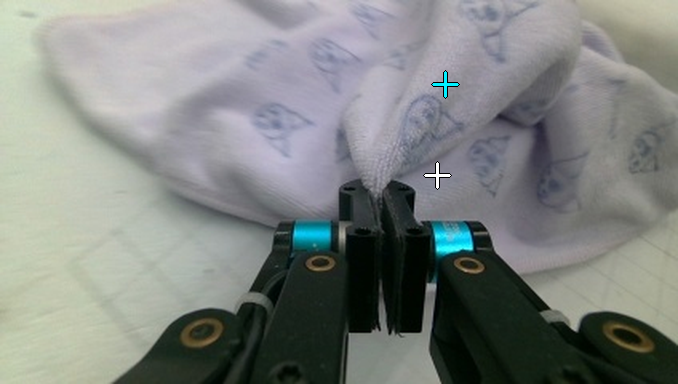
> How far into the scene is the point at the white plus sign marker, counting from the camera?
0.149 m
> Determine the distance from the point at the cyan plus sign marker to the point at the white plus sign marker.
0.040 m
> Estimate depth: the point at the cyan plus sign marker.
0.125 m
